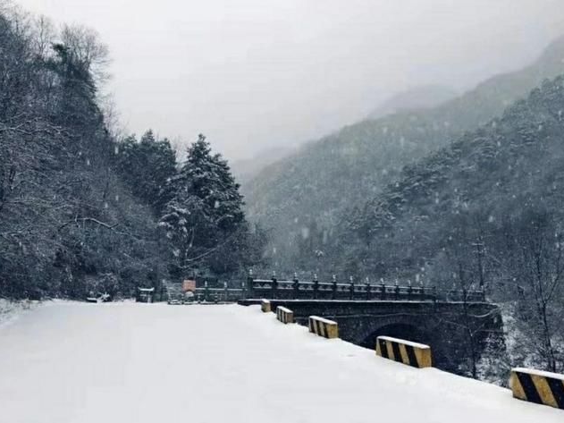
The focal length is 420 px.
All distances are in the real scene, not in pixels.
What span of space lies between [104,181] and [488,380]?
119 feet

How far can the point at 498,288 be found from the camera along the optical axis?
171ft

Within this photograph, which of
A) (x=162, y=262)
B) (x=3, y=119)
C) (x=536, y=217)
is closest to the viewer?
(x=3, y=119)

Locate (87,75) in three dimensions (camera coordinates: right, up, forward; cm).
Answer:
(-2035, 1418, 4360)

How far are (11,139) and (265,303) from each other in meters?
11.9

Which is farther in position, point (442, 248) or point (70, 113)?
point (442, 248)

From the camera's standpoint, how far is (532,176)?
79.0 m

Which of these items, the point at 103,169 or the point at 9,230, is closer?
the point at 9,230

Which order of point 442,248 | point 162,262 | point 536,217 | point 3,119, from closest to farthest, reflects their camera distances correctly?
point 3,119, point 162,262, point 536,217, point 442,248

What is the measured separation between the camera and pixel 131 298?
34.8 metres

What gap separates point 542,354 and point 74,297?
104 feet

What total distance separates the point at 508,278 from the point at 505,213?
75.6ft

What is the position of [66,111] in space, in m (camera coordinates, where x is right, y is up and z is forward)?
(-17.34, 8.05, 33.60)

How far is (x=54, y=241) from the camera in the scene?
17.9m

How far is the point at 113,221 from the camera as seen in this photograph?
33.4m

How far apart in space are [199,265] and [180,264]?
2136 mm

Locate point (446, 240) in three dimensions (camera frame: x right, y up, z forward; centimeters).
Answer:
(3020, -525, 7685)

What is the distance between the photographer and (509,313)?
4369cm

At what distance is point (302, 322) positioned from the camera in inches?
826

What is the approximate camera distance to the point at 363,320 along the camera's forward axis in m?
26.1

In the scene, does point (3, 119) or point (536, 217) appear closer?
point (3, 119)

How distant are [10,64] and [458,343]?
125ft

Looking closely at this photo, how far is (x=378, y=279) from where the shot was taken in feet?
262
